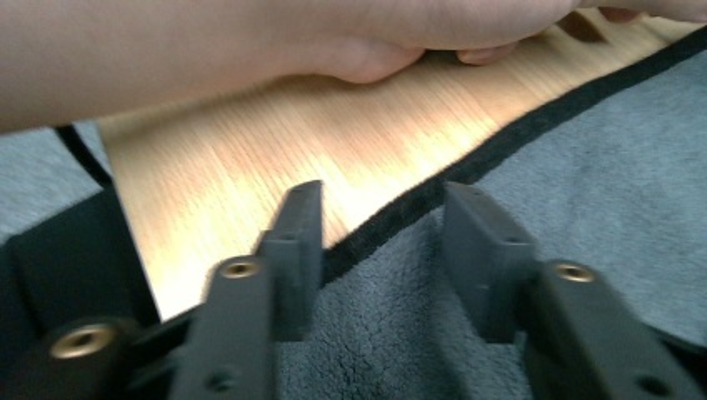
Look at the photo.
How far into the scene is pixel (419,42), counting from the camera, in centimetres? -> 11.7
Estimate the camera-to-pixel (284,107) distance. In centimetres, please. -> 14.0
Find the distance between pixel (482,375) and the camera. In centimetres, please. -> 8.8
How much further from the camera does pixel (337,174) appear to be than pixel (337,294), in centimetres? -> 3.4
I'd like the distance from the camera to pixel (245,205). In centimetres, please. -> 12.0
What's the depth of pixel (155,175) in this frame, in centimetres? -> 12.5
